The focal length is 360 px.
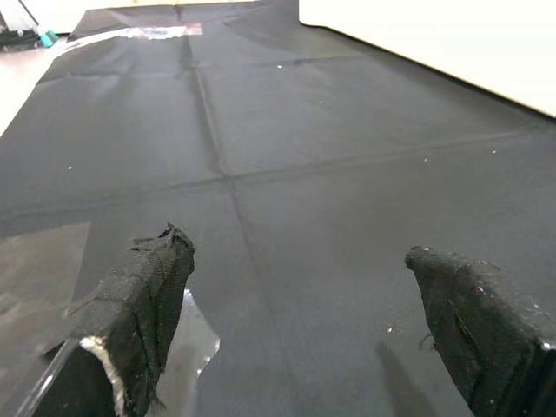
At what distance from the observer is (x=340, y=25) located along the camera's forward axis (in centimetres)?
45.4

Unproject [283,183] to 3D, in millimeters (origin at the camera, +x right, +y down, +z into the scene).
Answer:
(2, -16, 239)

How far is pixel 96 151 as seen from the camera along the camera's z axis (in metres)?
0.266

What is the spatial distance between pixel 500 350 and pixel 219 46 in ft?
1.462

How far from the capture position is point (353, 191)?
23.3 cm

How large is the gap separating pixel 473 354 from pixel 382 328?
90mm

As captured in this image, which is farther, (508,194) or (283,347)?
(508,194)

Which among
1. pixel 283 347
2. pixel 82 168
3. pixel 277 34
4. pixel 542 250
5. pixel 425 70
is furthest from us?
pixel 277 34

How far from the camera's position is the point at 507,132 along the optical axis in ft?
0.938

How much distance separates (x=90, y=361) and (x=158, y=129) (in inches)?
10.16

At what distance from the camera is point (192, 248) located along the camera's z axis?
108 millimetres

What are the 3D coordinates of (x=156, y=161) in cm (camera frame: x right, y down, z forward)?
(-9.0, -3.3, 25.6)

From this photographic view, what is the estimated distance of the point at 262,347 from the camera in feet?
0.502

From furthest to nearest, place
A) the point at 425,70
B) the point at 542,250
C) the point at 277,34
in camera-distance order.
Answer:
the point at 277,34 → the point at 425,70 → the point at 542,250

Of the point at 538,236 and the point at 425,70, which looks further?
the point at 425,70

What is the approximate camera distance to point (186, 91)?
0.340 meters

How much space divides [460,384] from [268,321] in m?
0.096

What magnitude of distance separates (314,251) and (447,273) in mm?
112

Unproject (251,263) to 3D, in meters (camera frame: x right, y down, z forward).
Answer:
(-0.016, 0.030, 0.188)

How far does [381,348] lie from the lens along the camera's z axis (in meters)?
0.153

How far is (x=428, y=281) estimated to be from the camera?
0.094 meters

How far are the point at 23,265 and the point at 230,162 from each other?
137mm

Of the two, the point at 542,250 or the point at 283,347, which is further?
the point at 542,250
